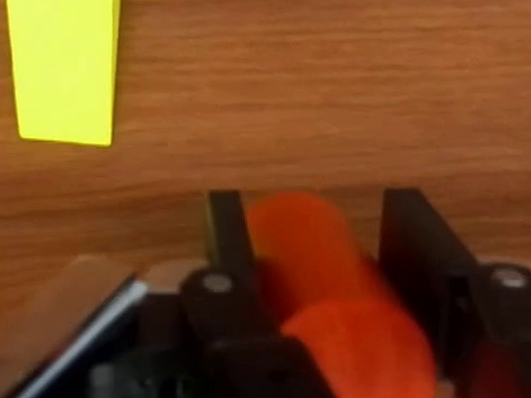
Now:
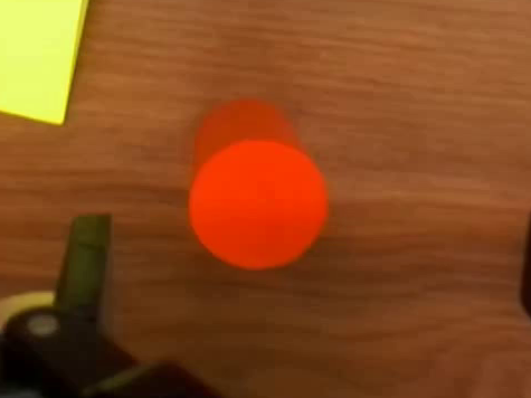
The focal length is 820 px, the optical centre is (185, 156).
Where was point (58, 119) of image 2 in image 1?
[106, 140]
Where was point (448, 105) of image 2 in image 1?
[473, 79]
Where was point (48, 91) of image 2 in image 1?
[93, 116]
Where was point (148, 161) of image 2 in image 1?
[194, 168]
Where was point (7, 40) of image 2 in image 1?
[49, 78]
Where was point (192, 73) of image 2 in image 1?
[224, 81]
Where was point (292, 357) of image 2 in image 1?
hidden
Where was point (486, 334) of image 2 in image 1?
out of view
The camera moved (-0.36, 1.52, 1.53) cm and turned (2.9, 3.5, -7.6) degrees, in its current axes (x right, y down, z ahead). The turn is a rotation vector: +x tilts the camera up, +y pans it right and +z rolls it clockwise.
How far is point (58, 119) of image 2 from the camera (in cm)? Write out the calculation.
Same point in image 1: (106, 140)
Lens distortion: small
Corrected for the turn = (106, 140) rotated by (-2.9, -3.5, 7.6) degrees = (55, 168)
Disparity in y = 168 - 119 = 49 px
Pixels from centre = 168 - 156 = 12 px
Depth = (focal length · move down - pixels from centre · move ahead) / disparity = (820 · 1.52 - 12 · 1.53) / 49 = (1246.4 - 18.36) / 49 = 1228.04 / 49 = 25.1 cm
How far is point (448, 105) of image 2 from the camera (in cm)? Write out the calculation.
Same point in image 1: (473, 79)
Lens distortion: small
Corrected for the turn = (473, 79) rotated by (-2.9, -3.5, 7.6) degrees = (422, 156)
Disparity in y = 156 - 105 = 51 px
Pixels from centre = 156 - 156 = 0 px
Depth = (focal length · move down - pixels from centre · move ahead) / disparity = (820 · 1.52 - 0 · 1.53) / 51 = (1246.4 - 0) / 51 = 1246.4 / 51 = 24.4 cm
